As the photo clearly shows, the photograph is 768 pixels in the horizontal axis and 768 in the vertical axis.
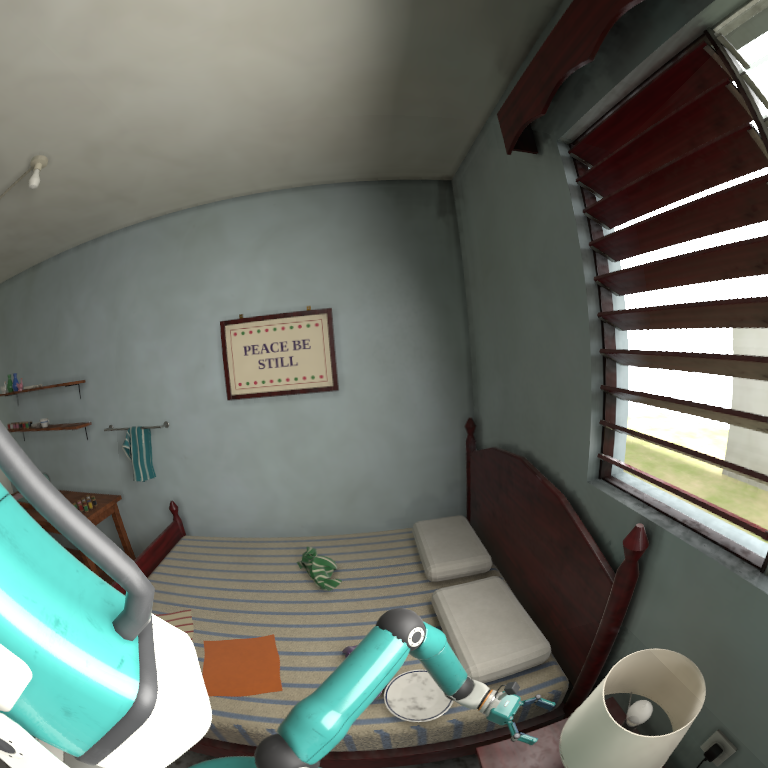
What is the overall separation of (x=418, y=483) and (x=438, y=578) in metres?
0.700

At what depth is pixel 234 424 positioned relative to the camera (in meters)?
1.874

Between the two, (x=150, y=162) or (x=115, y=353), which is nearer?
(x=150, y=162)

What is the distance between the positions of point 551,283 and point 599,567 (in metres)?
0.881

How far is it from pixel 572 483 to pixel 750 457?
142.13 inches

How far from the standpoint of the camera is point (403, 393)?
1930 mm

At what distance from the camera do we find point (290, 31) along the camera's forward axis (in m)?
0.608

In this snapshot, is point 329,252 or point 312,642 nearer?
point 312,642

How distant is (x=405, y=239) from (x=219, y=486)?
6.124ft

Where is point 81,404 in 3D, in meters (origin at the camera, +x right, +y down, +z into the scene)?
(-2.160, 0.146, 1.768)

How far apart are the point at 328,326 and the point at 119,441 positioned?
65.08 inches

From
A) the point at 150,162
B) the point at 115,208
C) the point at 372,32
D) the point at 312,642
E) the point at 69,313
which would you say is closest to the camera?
the point at 372,32

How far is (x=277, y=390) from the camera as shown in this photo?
73.31 inches

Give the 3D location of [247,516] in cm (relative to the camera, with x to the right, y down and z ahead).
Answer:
(-86.3, 83.8, 193.6)

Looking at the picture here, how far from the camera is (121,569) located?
3.80 inches

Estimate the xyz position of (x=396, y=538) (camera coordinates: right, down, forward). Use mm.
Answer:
(71, 877, 1808)

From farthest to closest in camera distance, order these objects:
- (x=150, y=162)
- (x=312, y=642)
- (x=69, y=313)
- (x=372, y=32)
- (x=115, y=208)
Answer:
(x=69, y=313)
(x=115, y=208)
(x=150, y=162)
(x=312, y=642)
(x=372, y=32)

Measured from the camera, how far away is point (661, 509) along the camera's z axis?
613 millimetres

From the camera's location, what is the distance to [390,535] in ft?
6.058

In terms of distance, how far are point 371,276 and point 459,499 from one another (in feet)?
4.730

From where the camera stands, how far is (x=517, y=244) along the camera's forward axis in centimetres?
118.7

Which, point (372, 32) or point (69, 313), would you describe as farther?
point (69, 313)

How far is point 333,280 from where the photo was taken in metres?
1.836
